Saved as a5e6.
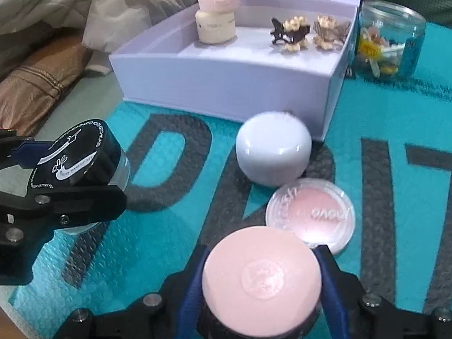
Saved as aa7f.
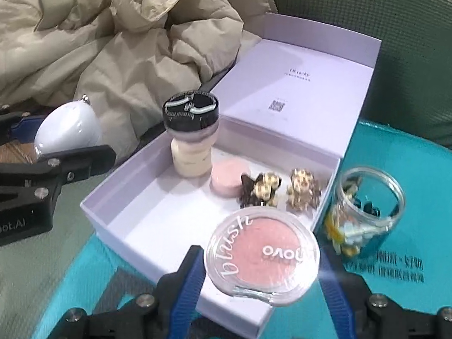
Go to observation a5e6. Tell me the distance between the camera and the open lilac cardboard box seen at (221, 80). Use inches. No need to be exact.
7
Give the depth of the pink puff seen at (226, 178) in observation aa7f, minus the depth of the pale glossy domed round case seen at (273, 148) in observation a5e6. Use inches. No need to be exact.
6
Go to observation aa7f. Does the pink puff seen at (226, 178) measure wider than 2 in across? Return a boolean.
False
